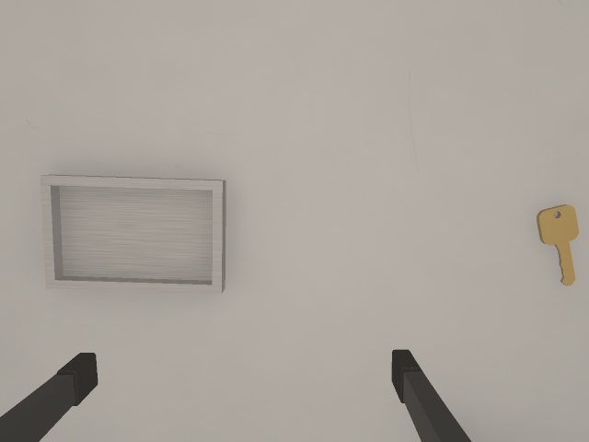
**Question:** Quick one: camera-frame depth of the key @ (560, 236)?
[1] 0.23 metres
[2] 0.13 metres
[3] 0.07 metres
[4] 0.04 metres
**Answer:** [1] 0.23 metres

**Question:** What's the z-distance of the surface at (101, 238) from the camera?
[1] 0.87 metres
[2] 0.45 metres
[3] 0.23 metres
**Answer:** [3] 0.23 metres

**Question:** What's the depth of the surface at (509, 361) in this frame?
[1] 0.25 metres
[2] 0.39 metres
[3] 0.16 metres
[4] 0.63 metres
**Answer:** [1] 0.25 metres

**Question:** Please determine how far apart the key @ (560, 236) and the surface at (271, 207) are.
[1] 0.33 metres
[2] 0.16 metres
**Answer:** [2] 0.16 metres

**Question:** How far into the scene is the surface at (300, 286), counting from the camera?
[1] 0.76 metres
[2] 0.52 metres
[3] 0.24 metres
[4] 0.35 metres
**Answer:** [3] 0.24 metres

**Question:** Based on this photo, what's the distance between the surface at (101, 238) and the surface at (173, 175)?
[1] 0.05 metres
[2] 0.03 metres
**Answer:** [1] 0.05 metres

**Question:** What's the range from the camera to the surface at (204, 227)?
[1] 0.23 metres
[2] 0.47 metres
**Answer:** [1] 0.23 metres

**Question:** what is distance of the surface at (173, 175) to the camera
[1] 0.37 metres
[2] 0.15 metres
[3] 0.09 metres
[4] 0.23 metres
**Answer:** [4] 0.23 metres

